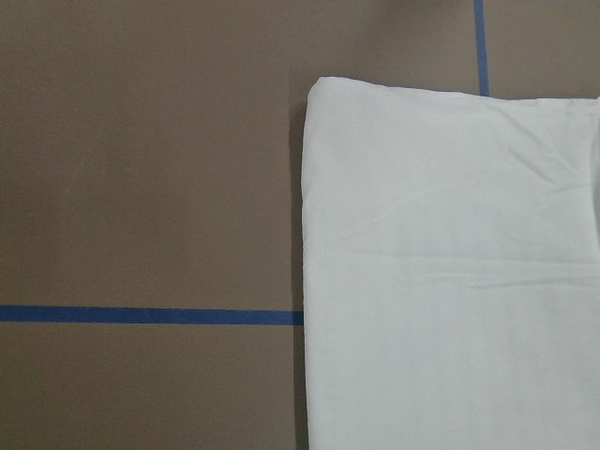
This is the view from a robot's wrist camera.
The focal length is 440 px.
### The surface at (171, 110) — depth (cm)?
approx. 31.7 centimeters

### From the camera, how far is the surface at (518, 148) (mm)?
approx. 383 millimeters

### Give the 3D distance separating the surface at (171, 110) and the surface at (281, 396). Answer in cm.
approx. 21.8 centimeters

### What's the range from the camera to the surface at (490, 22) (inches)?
approx. 16.2 inches

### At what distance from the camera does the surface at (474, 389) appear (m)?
approx. 0.335 meters

